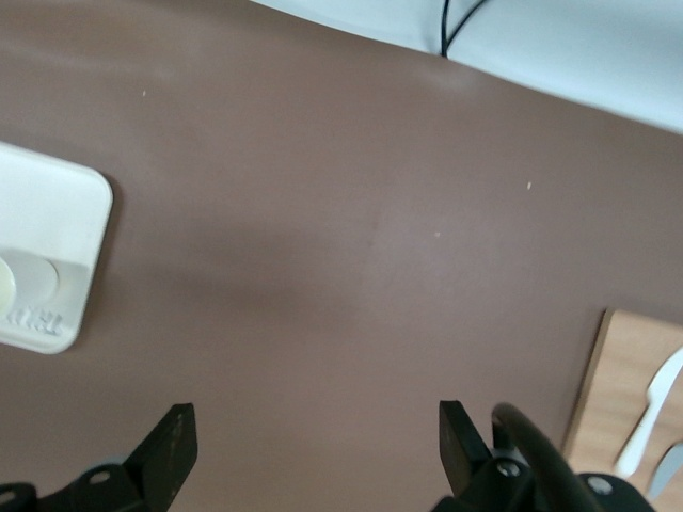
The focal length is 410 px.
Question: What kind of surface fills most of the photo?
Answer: A smooth brown surface

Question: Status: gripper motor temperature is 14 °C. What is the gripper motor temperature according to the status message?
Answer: The gripper motor temperature is 14 °C.

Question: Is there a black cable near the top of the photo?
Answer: Yes, a black cable is visible near the top.

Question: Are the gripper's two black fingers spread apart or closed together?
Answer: The gripper's fingers are spread apart.

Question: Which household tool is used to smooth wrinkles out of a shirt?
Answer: A clothes iron

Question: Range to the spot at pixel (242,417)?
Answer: 49.7 cm.

